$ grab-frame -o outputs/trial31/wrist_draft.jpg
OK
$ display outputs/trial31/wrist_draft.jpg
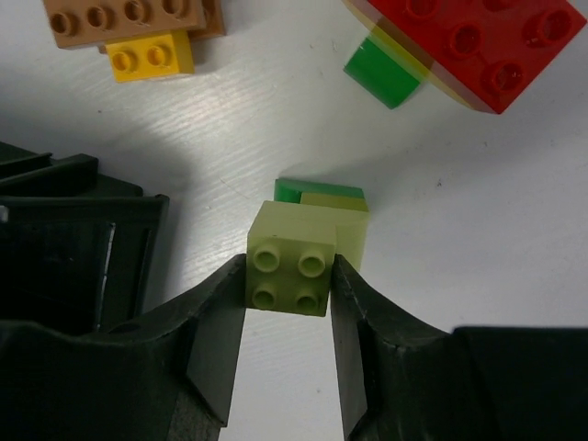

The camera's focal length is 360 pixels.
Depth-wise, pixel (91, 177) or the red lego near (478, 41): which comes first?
The closer one is the red lego near (478, 41).
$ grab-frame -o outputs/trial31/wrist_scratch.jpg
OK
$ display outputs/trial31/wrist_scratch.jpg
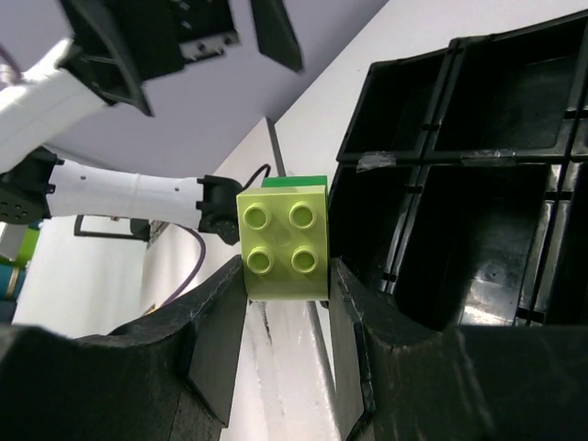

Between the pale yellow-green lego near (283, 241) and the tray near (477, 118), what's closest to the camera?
I'd say the pale yellow-green lego.
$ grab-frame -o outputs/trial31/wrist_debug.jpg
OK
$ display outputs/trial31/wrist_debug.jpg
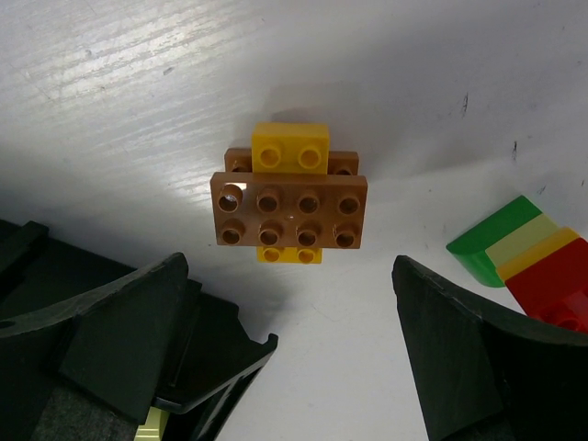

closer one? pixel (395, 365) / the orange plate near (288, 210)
The closer one is the orange plate near (288, 210).
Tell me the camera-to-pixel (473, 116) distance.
Roughly 16.4 centimeters.
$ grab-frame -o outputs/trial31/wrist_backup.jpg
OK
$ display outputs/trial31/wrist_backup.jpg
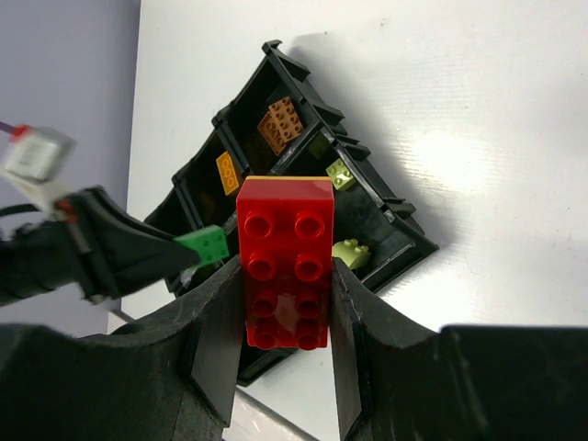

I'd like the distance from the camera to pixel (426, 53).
39.5 centimeters or so.
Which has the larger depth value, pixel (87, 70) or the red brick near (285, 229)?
Probably pixel (87, 70).
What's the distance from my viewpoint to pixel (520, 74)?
Maybe 34.1 centimeters.
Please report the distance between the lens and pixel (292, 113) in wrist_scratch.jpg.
Somewhere near 72.9 centimeters.
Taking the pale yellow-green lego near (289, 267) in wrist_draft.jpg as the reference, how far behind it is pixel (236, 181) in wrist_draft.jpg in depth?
The gap is 6.5 centimeters.
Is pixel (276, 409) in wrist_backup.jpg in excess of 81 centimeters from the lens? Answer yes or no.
no
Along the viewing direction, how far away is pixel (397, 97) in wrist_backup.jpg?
Its depth is about 41.6 centimeters.
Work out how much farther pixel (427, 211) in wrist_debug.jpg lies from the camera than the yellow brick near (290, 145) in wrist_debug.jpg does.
Something like 4.5 centimeters.
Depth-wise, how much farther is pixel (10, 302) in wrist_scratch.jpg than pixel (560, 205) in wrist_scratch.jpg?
Close to 176.6 centimeters.
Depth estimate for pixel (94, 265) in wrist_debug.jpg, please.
20.0 centimeters from the camera.
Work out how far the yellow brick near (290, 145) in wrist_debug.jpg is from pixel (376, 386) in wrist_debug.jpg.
It comes to 20.3 centimeters.
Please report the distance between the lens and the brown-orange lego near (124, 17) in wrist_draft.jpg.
Estimated at 13.9 centimeters.
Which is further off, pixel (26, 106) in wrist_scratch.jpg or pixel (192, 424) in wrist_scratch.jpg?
Pixel (26, 106) in wrist_scratch.jpg is deeper.
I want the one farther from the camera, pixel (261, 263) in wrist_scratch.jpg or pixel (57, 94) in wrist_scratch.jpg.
Pixel (57, 94) in wrist_scratch.jpg lies farther out.
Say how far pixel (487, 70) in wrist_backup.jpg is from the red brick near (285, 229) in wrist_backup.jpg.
Around 33.8 centimeters, point to point.
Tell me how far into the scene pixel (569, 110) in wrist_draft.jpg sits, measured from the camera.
Roughly 17.2 centimeters.
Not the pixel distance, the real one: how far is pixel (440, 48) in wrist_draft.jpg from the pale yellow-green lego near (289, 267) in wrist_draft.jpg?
About 8.6 centimeters.
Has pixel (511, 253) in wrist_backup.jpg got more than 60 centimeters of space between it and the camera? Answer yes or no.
no
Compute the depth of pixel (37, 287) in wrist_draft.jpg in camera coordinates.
Pixel (37, 287) in wrist_draft.jpg sits about 23.5 centimeters away.
